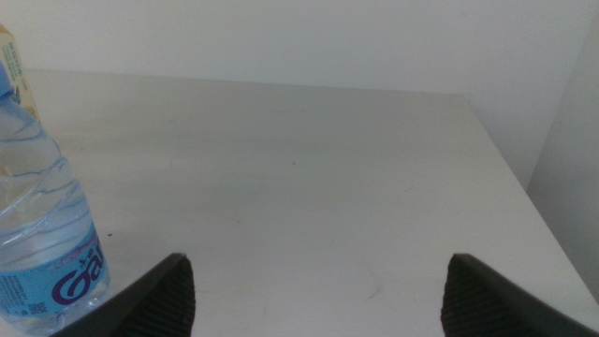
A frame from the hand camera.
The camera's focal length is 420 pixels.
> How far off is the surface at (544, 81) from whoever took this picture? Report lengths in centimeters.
60.8 cm
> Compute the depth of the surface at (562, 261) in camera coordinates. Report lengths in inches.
13.2 in
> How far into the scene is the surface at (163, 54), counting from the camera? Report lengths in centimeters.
62.2 cm
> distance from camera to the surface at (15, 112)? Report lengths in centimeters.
20.5 cm
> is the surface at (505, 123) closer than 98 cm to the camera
yes
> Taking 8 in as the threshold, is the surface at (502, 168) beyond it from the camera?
yes
